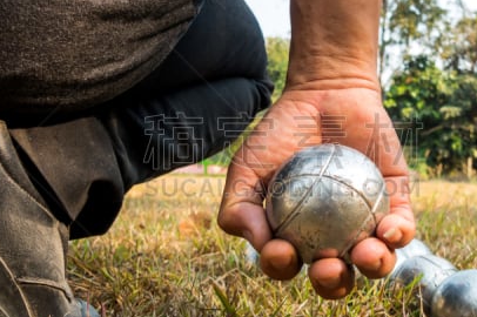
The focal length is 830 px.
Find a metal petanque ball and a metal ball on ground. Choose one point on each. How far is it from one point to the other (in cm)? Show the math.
Metal petanque ball: pixel (326, 201), depth ≈ 58.9 cm
Metal ball on ground: pixel (475, 307), depth ≈ 60.5 cm
Difference in the image plane ≈ 13.5 cm
Depth difference = 60.5 - 58.9 = 1.6 cm
Distance = √(difference in the image plane² + depth difference²) = √(13.5² + 1.6²) = 13.6 cm
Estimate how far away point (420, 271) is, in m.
0.694
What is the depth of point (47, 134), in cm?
60.2
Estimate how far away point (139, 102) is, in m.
0.705
